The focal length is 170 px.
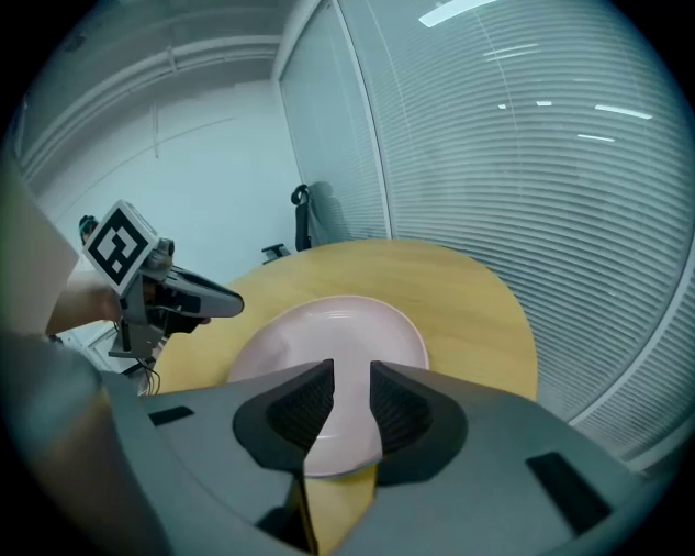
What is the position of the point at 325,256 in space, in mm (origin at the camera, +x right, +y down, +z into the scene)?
(-98, -95, 732)

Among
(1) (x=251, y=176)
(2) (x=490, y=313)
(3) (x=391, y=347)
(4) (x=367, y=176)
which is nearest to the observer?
(3) (x=391, y=347)

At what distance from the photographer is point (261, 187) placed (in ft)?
4.924

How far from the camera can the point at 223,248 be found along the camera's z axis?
1535 millimetres

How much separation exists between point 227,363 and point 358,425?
0.279 meters

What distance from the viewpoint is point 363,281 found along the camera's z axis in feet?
1.461

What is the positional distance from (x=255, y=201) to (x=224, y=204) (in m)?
0.326

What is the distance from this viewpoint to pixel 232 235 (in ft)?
5.052

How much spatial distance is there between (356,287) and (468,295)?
0.263 metres

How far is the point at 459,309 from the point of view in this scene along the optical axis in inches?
10.87

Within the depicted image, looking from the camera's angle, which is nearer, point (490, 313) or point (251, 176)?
point (490, 313)

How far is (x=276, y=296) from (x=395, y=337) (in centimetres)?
38.1

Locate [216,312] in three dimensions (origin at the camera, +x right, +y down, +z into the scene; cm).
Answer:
(-16.1, 4.2, 17.2)

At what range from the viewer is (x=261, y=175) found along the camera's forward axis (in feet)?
4.766

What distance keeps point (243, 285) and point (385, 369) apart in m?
0.717

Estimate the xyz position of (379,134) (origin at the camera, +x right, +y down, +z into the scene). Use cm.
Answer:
(14.7, -66.8, 62.5)

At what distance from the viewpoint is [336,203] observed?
1216 millimetres

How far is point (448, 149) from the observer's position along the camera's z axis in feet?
1.439

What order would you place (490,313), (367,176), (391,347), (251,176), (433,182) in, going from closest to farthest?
(391,347) < (490,313) < (433,182) < (367,176) < (251,176)

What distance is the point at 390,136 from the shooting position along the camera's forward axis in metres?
0.594

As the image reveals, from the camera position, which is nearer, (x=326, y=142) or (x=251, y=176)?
(x=326, y=142)

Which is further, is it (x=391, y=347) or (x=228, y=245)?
(x=228, y=245)

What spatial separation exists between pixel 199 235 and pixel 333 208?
4.735 feet
